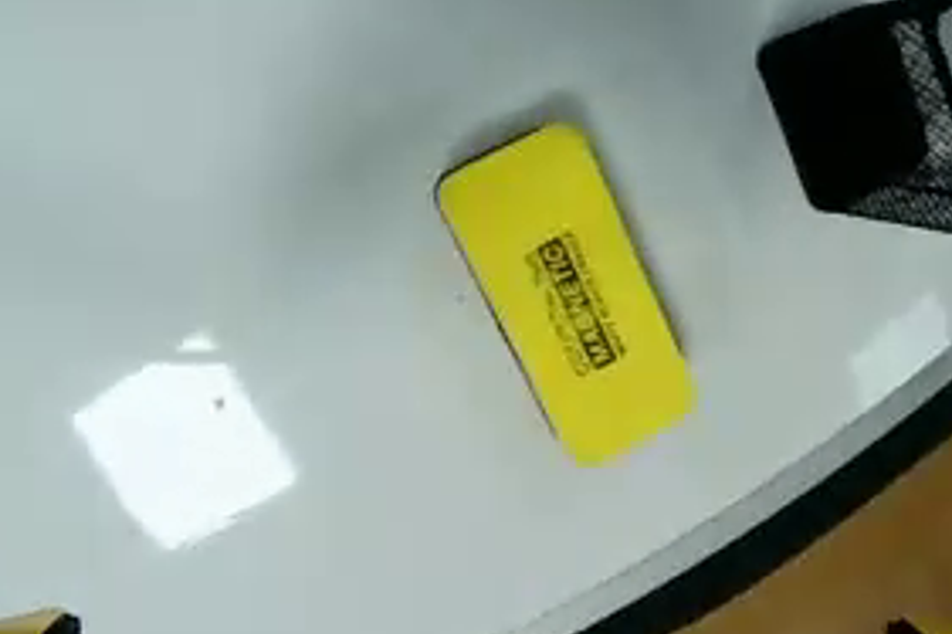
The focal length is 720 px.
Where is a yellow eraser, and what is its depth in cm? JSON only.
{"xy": [530, 211], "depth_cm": 21.8}
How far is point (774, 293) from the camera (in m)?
0.269
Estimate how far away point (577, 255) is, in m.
0.224
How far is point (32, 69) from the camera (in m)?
0.200
